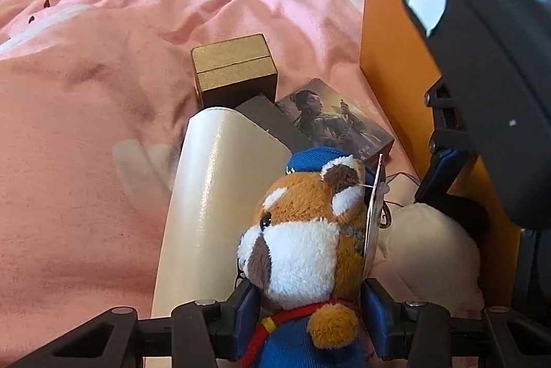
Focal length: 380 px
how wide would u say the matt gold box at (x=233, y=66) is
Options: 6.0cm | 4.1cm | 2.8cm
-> 6.0cm
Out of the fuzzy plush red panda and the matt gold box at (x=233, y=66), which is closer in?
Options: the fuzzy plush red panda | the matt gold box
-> the fuzzy plush red panda
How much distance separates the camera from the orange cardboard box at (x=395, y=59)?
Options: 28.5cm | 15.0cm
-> 28.5cm
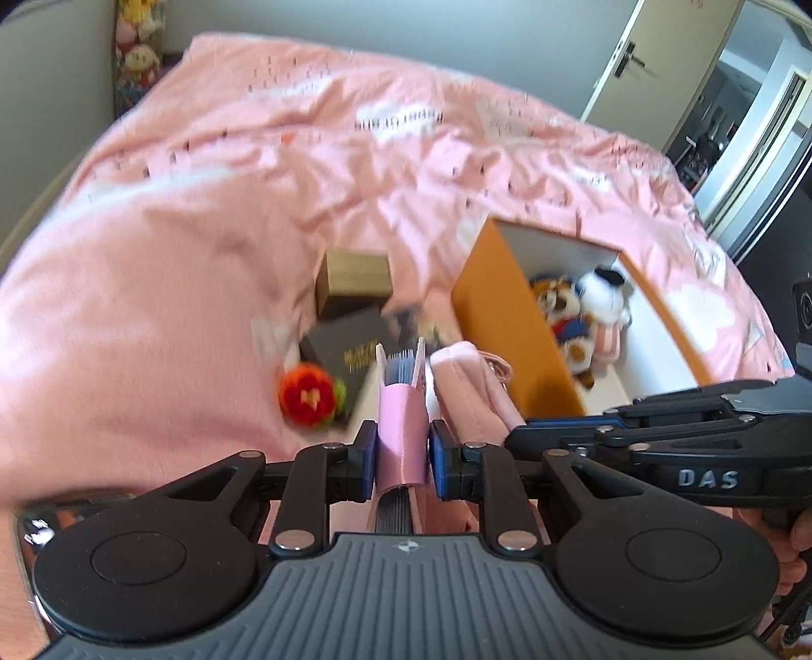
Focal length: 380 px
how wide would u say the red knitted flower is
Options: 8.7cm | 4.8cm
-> 4.8cm
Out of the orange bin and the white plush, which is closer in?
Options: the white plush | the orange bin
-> the orange bin
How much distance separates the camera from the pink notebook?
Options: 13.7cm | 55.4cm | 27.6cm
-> 13.7cm
